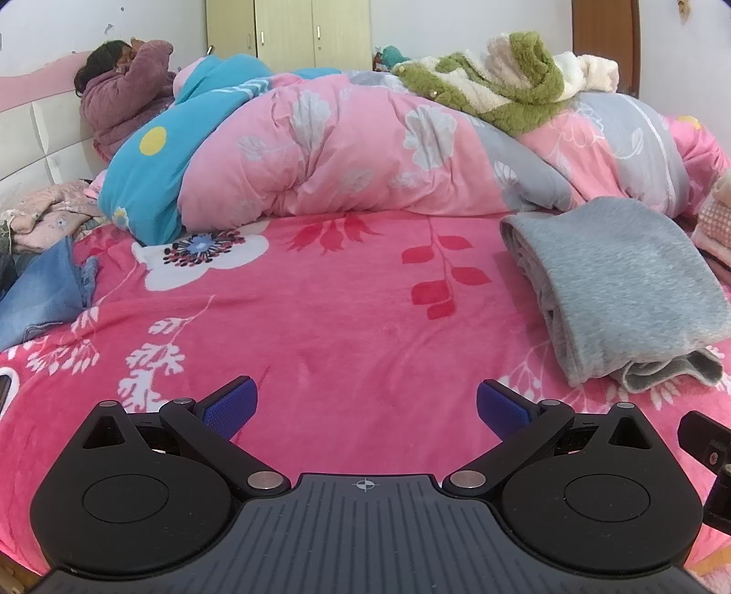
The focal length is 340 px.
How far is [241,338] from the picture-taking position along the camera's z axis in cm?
31.3

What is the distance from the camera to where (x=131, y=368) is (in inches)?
10.66

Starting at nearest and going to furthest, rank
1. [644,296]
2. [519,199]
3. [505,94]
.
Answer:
[644,296], [505,94], [519,199]

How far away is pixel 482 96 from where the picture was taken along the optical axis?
1.484 feet

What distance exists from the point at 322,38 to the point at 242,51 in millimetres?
494

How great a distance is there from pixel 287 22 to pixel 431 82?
5.630ft

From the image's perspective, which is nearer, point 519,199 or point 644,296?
point 644,296

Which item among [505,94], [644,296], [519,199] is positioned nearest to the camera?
[644,296]

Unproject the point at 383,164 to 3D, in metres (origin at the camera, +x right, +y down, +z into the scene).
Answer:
(0.024, -0.200, 0.479)

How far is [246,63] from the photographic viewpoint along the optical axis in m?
0.659

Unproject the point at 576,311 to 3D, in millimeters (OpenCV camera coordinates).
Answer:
(169, 9, 240)

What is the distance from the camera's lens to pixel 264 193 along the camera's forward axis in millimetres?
492

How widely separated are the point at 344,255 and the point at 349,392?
233 mm

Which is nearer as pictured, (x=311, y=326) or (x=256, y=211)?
(x=311, y=326)

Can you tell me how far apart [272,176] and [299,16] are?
6.000 ft

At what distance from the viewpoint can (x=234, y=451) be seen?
0.232 feet

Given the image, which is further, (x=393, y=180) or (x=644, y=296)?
(x=393, y=180)

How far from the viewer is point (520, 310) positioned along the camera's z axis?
1.123 ft

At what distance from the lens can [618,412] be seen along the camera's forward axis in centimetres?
8.1

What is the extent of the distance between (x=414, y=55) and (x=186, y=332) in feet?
7.992

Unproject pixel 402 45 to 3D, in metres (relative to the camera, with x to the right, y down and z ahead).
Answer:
(0.244, -1.767, 1.891)

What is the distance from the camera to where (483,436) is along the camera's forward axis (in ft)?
0.724

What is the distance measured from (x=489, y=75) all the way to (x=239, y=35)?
1900mm
